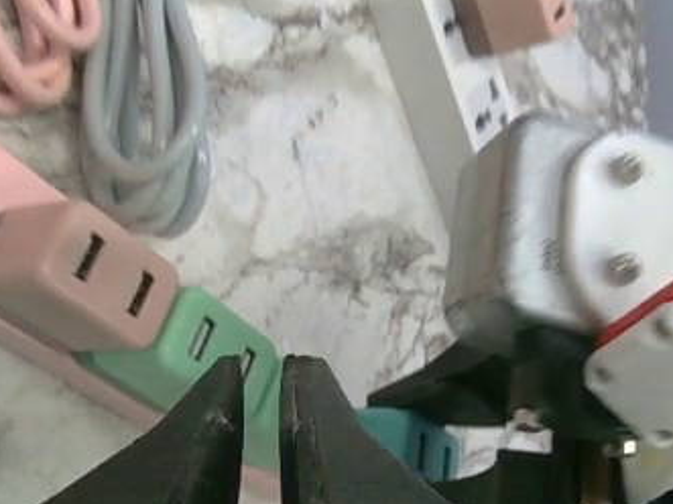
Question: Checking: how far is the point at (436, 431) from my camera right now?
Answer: 11.8 in

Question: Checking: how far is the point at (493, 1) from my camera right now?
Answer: 16.3 in

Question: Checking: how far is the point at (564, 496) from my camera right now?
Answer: 7.8 in

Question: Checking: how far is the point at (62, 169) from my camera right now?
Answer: 11.6 in

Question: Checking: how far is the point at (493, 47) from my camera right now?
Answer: 16.8 in

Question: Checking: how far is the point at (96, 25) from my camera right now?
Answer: 11.0 in

